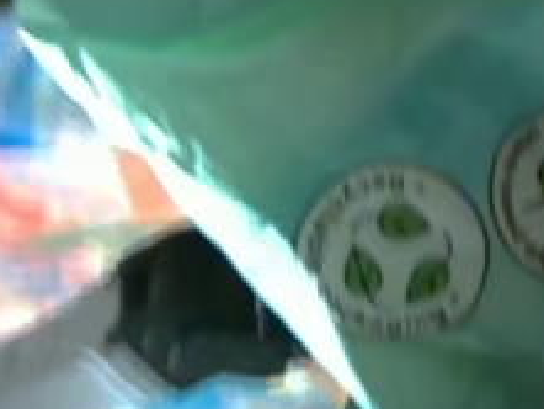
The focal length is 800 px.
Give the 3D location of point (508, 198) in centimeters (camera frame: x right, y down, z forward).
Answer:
(2.0, 0.0, 6.6)

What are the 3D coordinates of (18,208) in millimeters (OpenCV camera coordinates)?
(-330, 0, 1186)

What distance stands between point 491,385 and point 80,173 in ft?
3.673

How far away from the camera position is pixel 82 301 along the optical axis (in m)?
0.511

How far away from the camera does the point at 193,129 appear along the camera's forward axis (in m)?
0.071

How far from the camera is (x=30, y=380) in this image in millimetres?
496

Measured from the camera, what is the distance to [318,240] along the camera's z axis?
7.0 centimetres

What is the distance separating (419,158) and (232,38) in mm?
19

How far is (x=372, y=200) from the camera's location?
0.068m

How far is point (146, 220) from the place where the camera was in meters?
1.229

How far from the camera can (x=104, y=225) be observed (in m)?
1.223

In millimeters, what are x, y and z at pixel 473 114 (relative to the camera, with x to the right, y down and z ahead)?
(17, -7, 65)

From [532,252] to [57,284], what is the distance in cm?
127.4

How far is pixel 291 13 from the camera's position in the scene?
67 millimetres

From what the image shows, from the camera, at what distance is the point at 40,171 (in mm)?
1146
